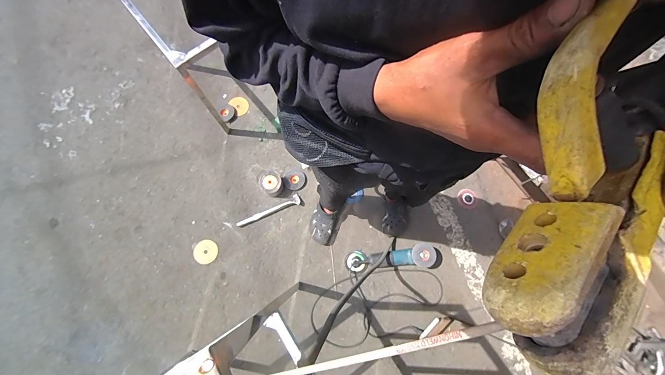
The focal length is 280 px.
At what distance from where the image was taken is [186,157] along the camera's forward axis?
4.199ft

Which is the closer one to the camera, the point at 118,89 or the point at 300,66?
the point at 300,66

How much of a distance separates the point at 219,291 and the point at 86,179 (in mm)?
766

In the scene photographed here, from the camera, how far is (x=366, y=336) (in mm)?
1112

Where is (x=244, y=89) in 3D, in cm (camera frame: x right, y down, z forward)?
(-43.1, -48.1, 137.3)

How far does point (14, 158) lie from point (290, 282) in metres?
1.29

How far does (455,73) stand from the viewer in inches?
6.97

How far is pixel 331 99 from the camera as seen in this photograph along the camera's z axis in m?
0.25

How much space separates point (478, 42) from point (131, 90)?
1603mm

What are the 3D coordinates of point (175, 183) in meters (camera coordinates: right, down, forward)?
(-0.700, -0.019, 1.248)

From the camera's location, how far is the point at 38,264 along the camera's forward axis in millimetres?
1096

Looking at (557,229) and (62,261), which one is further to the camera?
(62,261)

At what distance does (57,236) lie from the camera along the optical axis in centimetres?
112.9

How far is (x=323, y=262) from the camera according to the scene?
120.1 cm

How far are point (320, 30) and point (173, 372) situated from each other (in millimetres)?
837

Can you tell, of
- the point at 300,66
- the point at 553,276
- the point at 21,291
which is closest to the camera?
the point at 553,276

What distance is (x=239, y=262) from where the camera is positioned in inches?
46.66

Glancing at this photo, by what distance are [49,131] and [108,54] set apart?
44.4cm

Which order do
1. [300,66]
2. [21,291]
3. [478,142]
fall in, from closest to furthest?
[478,142] < [300,66] < [21,291]

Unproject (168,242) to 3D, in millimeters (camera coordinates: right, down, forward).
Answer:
(-693, 231, 1185)

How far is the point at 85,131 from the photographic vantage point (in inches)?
49.72

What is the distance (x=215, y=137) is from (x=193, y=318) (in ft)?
2.57

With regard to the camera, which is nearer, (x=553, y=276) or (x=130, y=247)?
(x=553, y=276)
